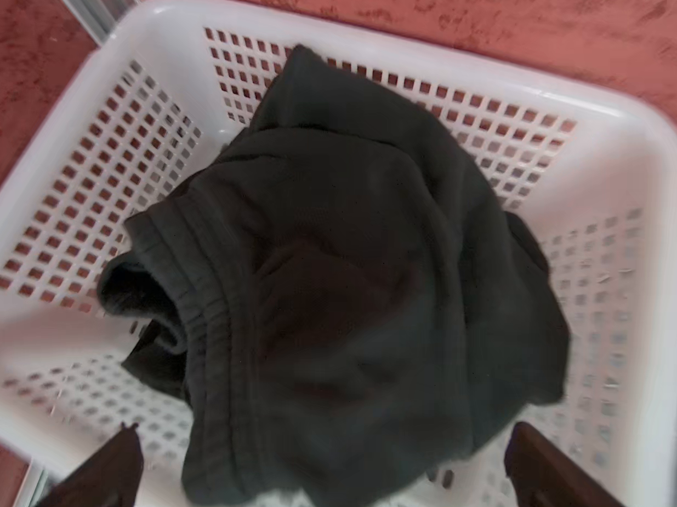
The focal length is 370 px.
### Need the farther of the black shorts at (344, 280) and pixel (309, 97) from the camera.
pixel (309, 97)

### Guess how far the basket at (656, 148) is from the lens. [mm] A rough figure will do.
193 millimetres

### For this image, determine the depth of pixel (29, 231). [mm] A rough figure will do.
224 millimetres

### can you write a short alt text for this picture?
a dark garment with an elastic waistband lies crumpled in a white basket with holes in its sides.

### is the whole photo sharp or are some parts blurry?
it's a bit soft overall, and the edges nearest the camera look blurry.

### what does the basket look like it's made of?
white plastic

